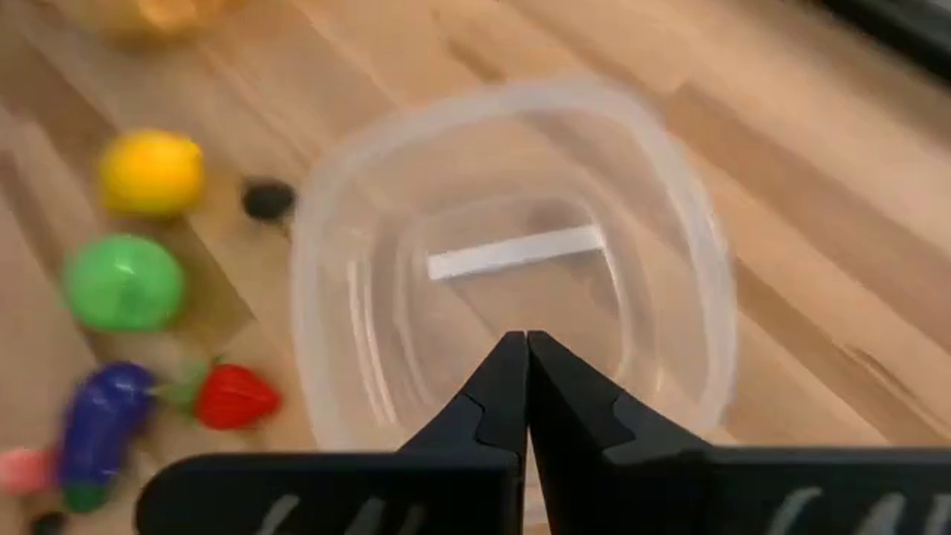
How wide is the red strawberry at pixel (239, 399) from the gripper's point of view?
1.2 inches

